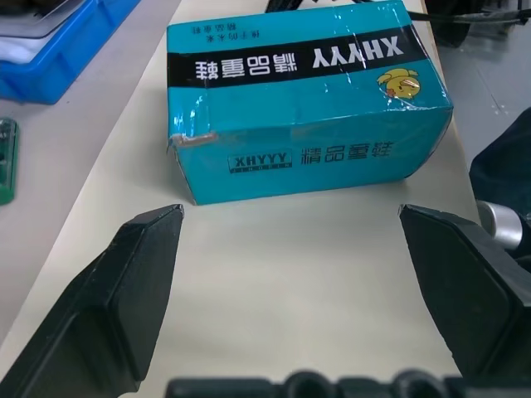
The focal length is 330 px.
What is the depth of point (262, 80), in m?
0.25
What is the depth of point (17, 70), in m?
0.34
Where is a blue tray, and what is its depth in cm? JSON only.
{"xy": [58, 50], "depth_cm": 37.2}
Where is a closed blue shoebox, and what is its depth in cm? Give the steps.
Location: (303, 109)
Edge pixels: (168, 116), (443, 84)
Apparent size = sqrt((443 - 168)^2 + (116 - 84)^2) = 277 px
Real size ≈ 20.7 cm
Distance = focal length * real size / apparent size = 330 * 20.7 / 277 = 24.7 cm
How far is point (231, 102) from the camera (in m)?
0.24
